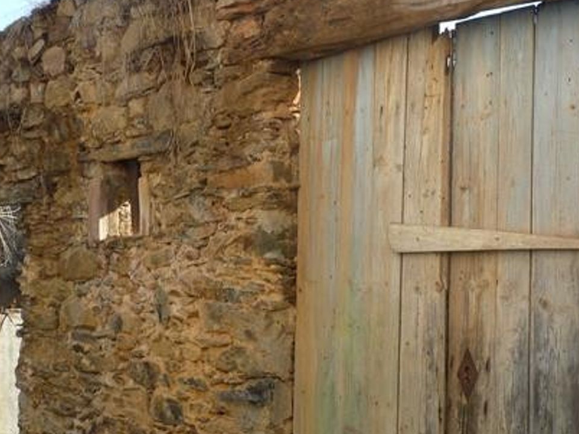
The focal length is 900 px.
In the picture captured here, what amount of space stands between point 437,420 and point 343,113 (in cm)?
105

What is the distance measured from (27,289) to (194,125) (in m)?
1.55

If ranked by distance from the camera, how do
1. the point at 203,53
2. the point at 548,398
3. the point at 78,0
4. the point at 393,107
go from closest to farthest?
1. the point at 548,398
2. the point at 393,107
3. the point at 203,53
4. the point at 78,0

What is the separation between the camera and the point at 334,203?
307cm

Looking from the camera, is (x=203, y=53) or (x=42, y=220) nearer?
(x=203, y=53)

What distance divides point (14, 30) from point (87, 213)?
1151 mm

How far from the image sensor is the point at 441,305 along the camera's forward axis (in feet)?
8.94

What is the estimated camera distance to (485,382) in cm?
261

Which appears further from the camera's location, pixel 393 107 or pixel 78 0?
pixel 78 0

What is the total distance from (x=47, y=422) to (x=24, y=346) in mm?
418

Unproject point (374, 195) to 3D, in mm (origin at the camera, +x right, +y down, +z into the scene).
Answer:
(274, -68, 2941)

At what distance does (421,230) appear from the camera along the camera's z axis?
9.08 ft

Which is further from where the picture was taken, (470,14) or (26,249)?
(26,249)

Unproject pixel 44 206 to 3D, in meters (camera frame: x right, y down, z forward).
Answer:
(-1.19, -0.05, 4.35)

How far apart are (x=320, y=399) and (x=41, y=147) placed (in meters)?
2.08

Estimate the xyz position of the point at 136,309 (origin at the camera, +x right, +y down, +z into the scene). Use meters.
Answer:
(-0.65, 0.39, 3.75)

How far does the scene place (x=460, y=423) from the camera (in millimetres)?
2659

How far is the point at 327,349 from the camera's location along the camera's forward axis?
10.1ft

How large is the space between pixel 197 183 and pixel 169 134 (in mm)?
286

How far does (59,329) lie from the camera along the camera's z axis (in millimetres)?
4267

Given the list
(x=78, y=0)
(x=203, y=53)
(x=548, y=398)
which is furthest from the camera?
(x=78, y=0)

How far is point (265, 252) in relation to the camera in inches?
125

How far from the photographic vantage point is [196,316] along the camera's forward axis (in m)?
3.41
